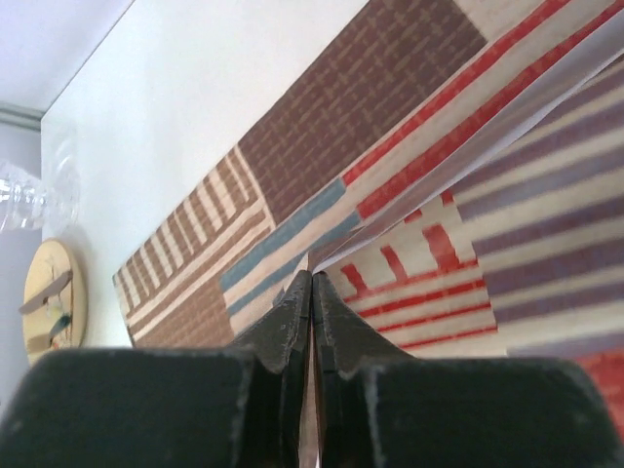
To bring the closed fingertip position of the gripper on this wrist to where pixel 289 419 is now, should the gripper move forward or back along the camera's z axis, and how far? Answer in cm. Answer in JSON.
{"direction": "back", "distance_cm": 9.5}

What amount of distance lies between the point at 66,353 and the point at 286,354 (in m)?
0.043

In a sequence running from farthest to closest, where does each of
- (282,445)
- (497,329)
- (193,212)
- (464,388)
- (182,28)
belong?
(182,28), (193,212), (497,329), (282,445), (464,388)

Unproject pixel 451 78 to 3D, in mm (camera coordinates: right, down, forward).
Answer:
(79, -89, 218)

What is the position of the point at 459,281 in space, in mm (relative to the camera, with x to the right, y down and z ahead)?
(79, 26, 207)

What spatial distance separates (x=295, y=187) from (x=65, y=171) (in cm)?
48.4

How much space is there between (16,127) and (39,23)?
0.265m

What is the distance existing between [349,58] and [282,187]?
104 mm

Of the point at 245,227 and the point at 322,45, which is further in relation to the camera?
the point at 245,227

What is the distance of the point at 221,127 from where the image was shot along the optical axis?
1.145 ft

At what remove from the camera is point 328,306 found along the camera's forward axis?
103mm

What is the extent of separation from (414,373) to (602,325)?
181 mm

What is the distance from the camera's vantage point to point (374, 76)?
0.820 ft

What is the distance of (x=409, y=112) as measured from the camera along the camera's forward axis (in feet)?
0.765

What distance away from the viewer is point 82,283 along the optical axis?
0.500 m

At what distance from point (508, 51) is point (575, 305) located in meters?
0.133

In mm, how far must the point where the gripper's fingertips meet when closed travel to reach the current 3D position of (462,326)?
104

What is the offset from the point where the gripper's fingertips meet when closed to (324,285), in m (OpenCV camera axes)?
(0.005, 0.000, -0.028)

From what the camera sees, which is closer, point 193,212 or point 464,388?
point 464,388

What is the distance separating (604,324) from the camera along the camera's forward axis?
16.6 cm

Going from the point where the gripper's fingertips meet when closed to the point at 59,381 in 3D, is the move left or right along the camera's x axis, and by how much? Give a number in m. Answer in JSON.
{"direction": "left", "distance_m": 0.020}

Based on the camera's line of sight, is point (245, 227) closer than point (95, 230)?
Yes

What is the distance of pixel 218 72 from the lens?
358 mm

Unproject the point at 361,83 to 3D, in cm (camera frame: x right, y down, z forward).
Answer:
(3.1, -10.2, 25.6)

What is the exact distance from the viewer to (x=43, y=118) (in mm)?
679

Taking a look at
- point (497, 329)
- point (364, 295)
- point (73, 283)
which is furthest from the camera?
point (73, 283)

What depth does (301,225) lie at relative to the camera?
0.281 m
